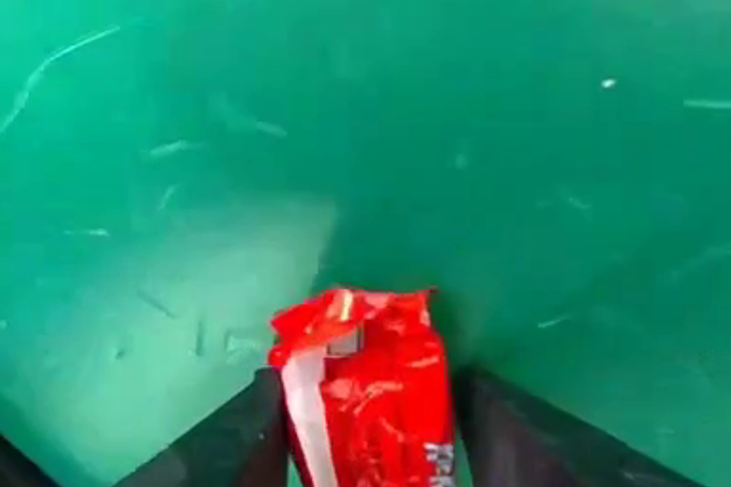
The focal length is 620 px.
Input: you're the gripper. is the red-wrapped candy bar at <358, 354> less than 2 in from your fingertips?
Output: Yes.
